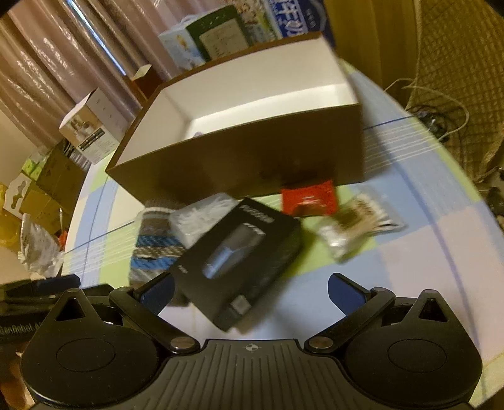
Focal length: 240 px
the red packet located at column 309, row 198 width across - 1.3 inches
longest extent of the red packet located at column 309, row 198 - 2.6 inches
the black shaver box located at column 239, row 255 camera distance - 8.6 inches
Euclidean the brown box located at column 246, row 157–the red packet located at column 309, row 198 - 3.3 inches
